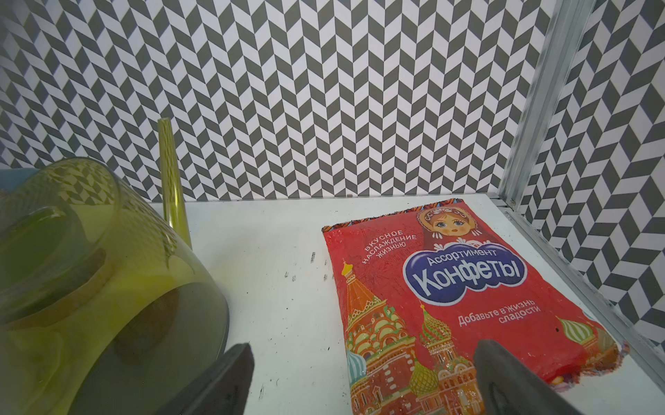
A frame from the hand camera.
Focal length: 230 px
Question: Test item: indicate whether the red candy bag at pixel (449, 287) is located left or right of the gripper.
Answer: That's right.

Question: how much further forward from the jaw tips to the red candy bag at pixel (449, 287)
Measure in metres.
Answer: That'd be 0.101m.

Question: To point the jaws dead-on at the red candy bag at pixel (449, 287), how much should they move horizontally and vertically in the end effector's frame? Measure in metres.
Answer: It's 0.085m to the right and 0.060m down in the gripper's frame.

